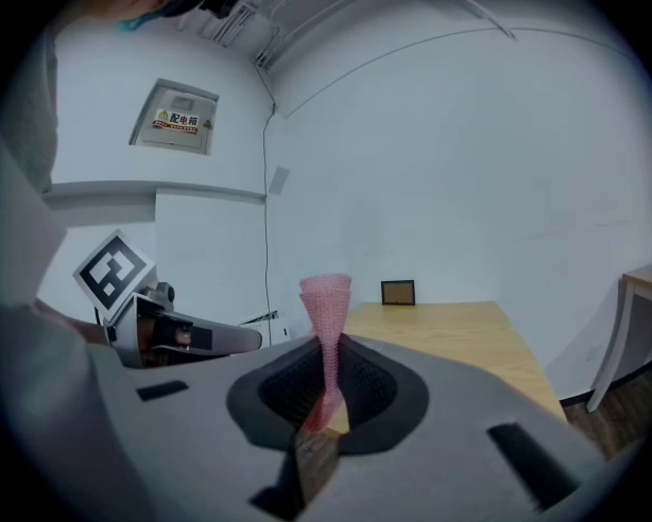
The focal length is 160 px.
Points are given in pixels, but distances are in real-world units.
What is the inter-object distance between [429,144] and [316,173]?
61.5 centimetres

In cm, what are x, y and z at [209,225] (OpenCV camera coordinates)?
(-65.9, -19.8, 78.5)

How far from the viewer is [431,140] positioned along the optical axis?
1.661 ft

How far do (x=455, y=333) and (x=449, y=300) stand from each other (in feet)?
0.781

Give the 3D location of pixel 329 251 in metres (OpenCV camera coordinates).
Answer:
(0.020, -0.050, 0.872)

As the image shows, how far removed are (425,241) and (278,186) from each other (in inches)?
39.00

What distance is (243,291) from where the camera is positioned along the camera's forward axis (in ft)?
2.999

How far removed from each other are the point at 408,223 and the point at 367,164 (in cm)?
35.1

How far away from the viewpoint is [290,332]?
1108 millimetres

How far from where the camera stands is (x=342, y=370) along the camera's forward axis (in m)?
0.091

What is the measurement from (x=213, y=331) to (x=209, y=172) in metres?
1.009

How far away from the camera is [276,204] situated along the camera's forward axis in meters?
1.098

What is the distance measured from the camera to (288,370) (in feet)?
0.210

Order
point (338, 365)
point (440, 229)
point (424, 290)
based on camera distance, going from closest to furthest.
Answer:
1. point (338, 365)
2. point (440, 229)
3. point (424, 290)

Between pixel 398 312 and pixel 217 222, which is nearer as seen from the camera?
pixel 398 312

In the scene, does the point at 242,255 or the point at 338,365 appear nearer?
the point at 338,365

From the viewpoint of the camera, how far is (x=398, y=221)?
0.646 metres

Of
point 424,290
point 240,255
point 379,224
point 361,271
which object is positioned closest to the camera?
point 424,290

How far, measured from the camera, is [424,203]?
57.4 centimetres

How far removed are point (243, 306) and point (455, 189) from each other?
1.223 meters

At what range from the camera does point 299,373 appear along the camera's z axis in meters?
0.071

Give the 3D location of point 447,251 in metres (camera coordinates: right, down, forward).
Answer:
(0.481, -0.034, 0.541)

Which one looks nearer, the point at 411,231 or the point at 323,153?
the point at 411,231
